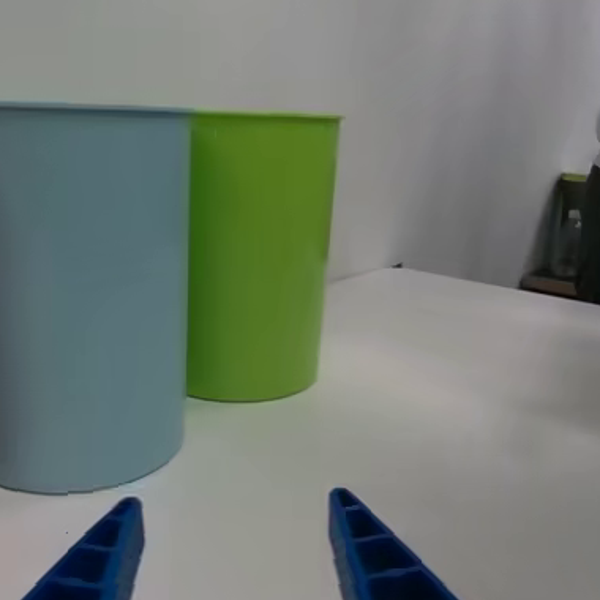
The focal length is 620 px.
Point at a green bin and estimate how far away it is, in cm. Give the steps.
Pixel: (261, 207)
Endpoints: (259, 397), (265, 115)
Apparent span = √((265 − 259)² + (397 − 115)²) = 282 px
True span ≈ 21.5 cm
Distance = focal length × true span / apparent span = 620 × 21.5 / 282 = 47.3 cm
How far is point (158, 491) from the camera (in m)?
0.379
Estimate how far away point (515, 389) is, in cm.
53.9
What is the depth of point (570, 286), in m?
1.454
